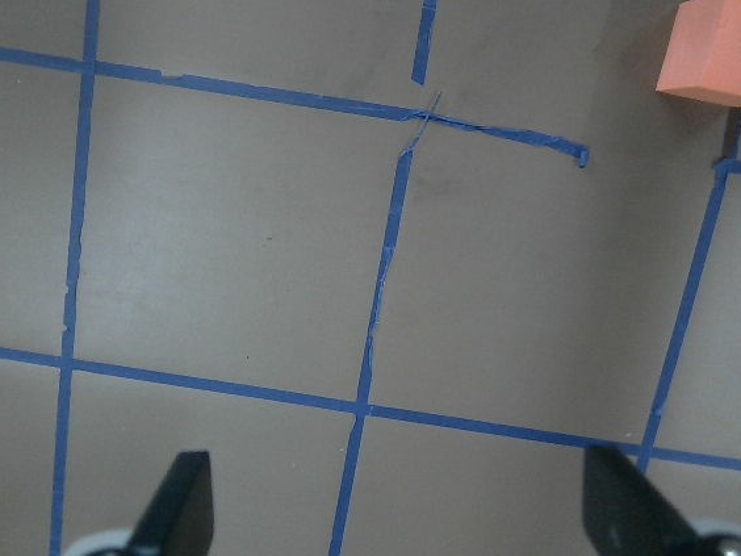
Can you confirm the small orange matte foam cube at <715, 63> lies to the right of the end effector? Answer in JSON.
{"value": true}
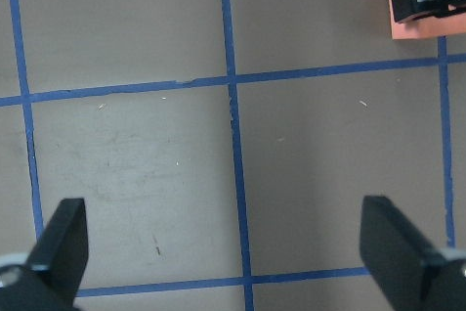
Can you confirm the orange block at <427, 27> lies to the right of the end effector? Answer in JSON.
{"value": true}
